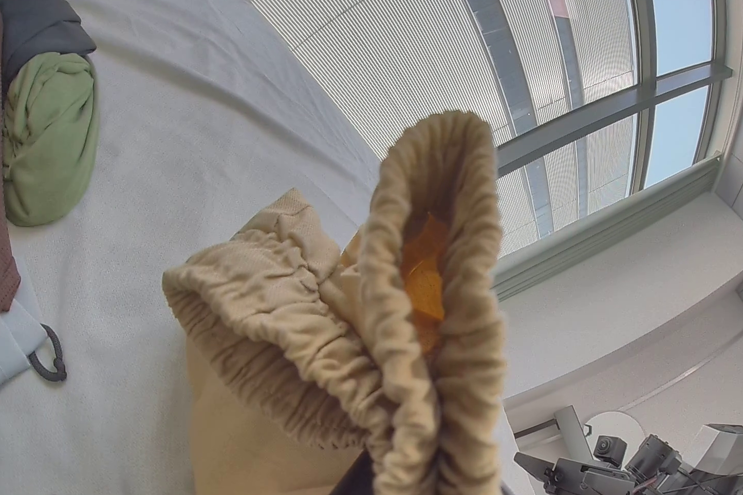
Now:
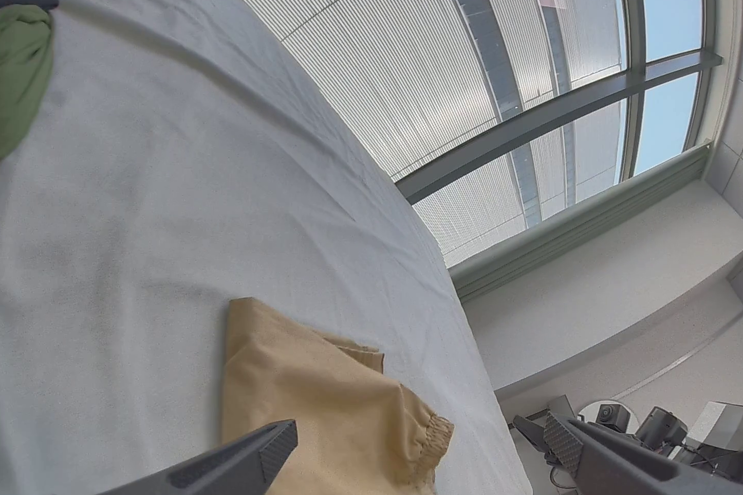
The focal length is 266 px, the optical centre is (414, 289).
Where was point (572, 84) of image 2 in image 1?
[585, 92]
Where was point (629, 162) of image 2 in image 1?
[640, 174]
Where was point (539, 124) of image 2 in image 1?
[554, 138]
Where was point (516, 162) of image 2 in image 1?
[528, 169]
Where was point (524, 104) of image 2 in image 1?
[537, 112]
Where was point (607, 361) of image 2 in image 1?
[615, 371]
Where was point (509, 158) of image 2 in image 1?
[522, 172]
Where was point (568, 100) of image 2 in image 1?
[581, 115]
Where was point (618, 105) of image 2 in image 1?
[630, 118]
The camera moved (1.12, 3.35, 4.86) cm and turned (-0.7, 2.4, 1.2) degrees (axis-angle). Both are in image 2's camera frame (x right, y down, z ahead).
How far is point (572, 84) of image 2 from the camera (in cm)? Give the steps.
Match in image 1: (585, 92)
Lens distortion: too large to triangulate
Depth by eye: about 110.1 cm
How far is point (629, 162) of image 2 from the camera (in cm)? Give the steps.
Match in image 1: (640, 174)
Lens distortion: too large to triangulate
Depth by eye: about 161.0 cm
